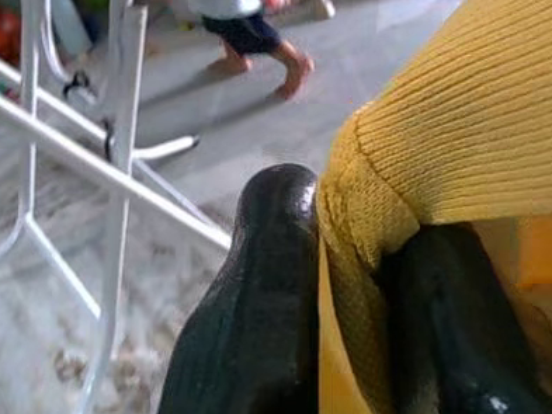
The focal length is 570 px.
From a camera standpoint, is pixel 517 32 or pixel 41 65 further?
pixel 41 65

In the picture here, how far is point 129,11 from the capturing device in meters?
0.633

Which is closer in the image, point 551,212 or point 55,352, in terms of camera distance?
point 551,212

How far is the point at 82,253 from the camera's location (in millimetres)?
1163

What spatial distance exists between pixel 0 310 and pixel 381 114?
1152mm

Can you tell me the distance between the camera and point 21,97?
90.3 cm

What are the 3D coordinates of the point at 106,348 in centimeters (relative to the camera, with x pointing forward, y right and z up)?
(84.5, -24.1, -20.2)

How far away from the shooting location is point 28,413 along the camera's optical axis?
92.9cm

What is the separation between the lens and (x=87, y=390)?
0.862m

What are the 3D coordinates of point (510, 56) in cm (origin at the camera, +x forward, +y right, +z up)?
(6.0, 2.6, 1.6)

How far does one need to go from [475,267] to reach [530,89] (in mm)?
21

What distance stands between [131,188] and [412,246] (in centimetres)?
66.8

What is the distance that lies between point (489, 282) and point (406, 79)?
2.6 cm

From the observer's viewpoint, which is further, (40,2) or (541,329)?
(40,2)

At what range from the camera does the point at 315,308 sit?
6.3 cm

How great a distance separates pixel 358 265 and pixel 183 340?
2.4cm

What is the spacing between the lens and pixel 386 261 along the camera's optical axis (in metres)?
0.073

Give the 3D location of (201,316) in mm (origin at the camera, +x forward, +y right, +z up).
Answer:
(66, -8, -12)

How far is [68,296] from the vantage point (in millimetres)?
1081

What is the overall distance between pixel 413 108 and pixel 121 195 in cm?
67.9

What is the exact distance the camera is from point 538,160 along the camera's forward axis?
5.9cm
